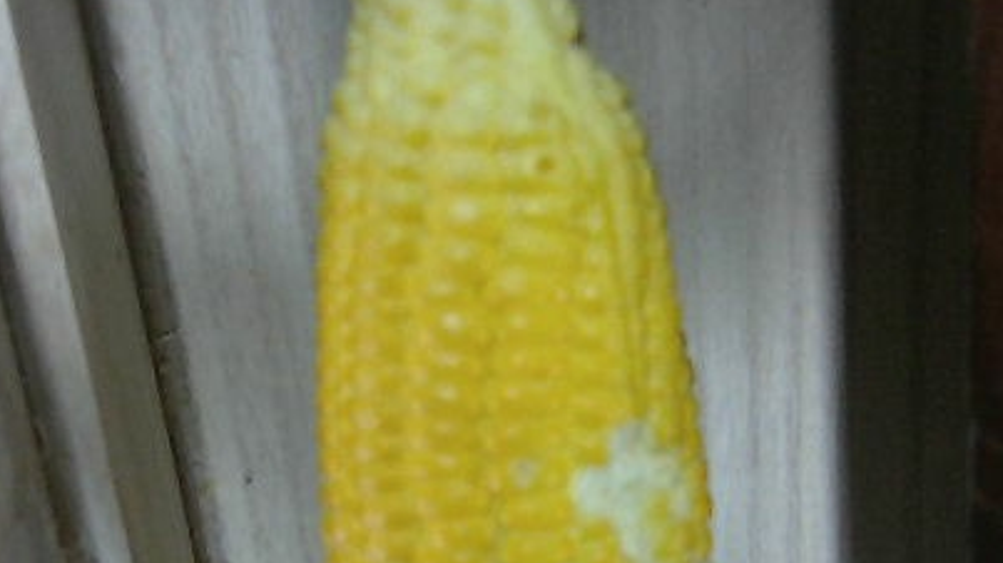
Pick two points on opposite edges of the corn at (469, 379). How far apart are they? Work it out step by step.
Actual size ≈ 3.9 cm
Endpoints: (318, 389), (688, 366)
Size in pixels = √((688 - 318)² + (389 - 366)²) = 371 px
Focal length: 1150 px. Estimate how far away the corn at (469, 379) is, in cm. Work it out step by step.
Depth = focal length · actual size / size in pixels = 1150 · 3.9 / 371 = 12.1 cm
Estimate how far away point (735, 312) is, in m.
0.214
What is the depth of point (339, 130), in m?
0.119
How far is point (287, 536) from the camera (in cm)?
22.3
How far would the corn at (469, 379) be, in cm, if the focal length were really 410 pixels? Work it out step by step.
Depth = focal length · actual size / size in pixels = 410 · 3.9 / 371 = 4.3 cm
